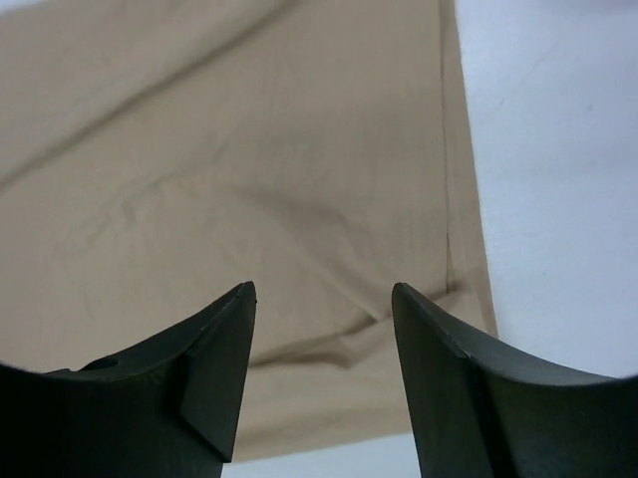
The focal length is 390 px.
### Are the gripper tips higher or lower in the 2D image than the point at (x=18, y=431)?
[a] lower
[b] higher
[b]

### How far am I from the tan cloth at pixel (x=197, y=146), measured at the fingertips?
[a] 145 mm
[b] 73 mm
[a]

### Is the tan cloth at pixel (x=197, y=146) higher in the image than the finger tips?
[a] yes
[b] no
[a]

